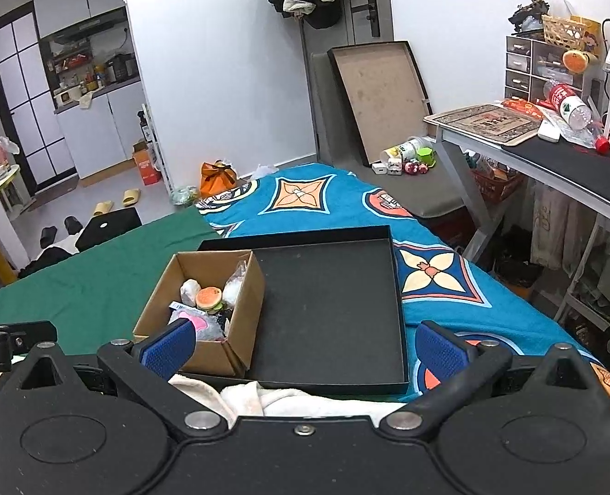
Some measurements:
Between the spot at pixel (233, 332) and the spot at pixel (242, 149), the one that comes first in depth is the spot at pixel (233, 332).
The distance from the camera to the spot at pixel (204, 313) is 0.53 meters.
The distance between the lens and the spot at pixel (413, 168) is 0.99 meters.
The depth of the spot at pixel (77, 219) is 1.96 meters.
